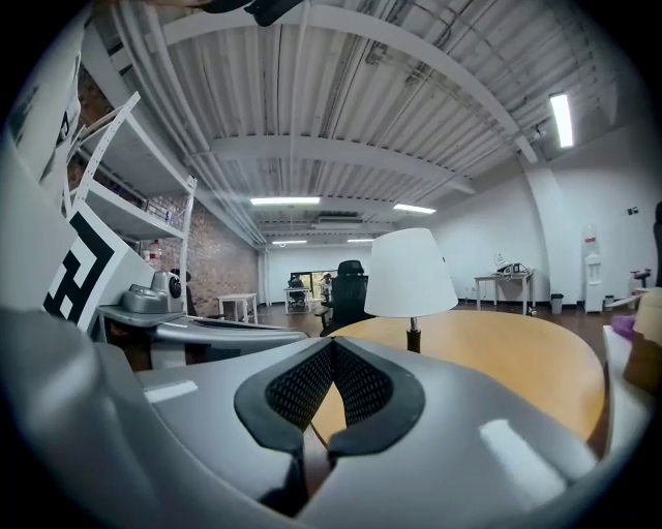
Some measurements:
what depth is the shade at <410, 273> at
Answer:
277 millimetres.
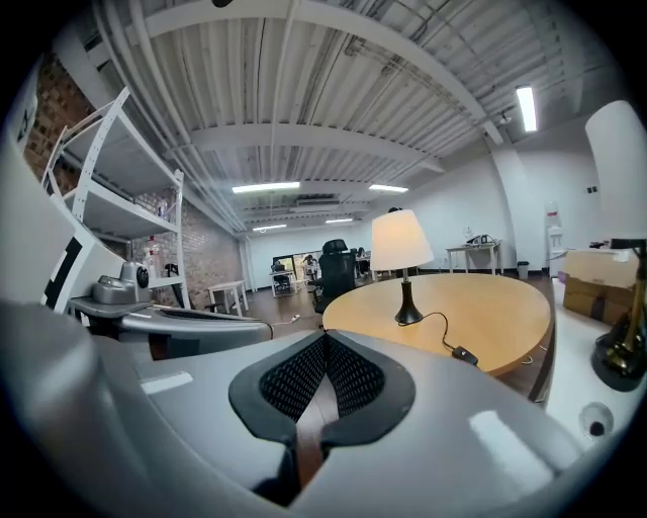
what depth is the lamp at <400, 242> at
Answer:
414 millimetres.
